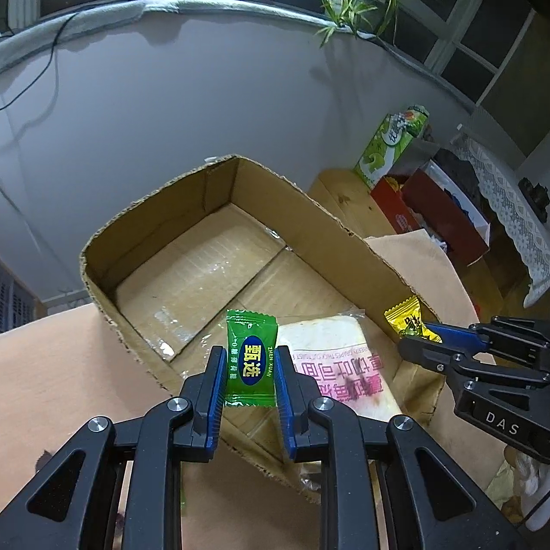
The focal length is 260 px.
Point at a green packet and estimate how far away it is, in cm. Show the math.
Pixel: (251, 330)
Edges: (249, 405), (252, 312)
Size in pixels = √((252 - 249)² + (405 - 312)²) = 93 px
True size ≈ 4.4 cm
Depth = focal length × true size / size in pixels = 260 × 4.4 / 93 = 12.3 cm
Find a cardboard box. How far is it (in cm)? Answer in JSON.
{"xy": [229, 235], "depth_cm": 24.3}
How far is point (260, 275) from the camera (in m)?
0.232
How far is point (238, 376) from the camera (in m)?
0.113
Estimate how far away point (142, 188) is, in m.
0.556
